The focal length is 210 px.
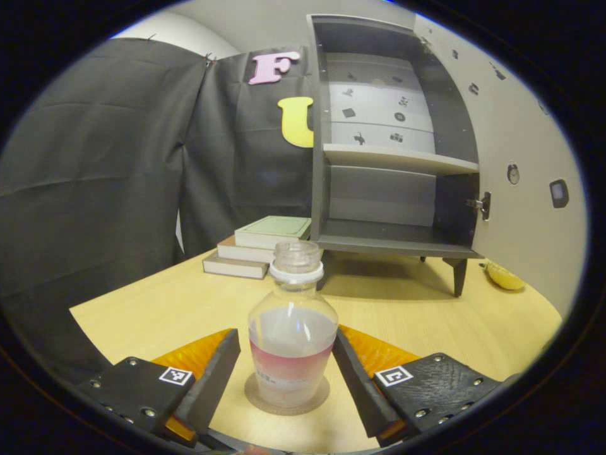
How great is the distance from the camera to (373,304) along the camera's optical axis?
15.19 inches

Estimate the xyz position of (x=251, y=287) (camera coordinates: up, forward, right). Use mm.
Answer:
(-168, 466, -125)

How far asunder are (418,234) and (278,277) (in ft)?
1.60

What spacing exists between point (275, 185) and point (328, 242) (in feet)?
1.93

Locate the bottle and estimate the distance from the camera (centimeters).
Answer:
[293,335], 10.3 centimeters

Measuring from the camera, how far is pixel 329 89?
57.7 centimetres

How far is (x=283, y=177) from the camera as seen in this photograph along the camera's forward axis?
87.5 centimetres

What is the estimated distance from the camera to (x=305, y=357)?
0.10 metres

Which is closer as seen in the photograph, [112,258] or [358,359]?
[358,359]

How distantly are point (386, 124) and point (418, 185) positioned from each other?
25.6cm

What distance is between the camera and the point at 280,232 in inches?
20.98

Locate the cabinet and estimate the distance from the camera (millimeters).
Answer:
(387,158), 391 millimeters

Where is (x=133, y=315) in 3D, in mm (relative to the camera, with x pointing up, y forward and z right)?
(-200, 257, -332)

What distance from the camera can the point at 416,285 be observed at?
0.46 meters

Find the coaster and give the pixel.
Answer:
[261,395]

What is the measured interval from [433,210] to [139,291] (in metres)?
0.90

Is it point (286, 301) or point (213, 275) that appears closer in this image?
point (286, 301)

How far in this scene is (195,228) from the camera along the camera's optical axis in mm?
998

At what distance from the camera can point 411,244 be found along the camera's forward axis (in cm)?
38.4

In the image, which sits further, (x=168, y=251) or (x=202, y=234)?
(x=202, y=234)
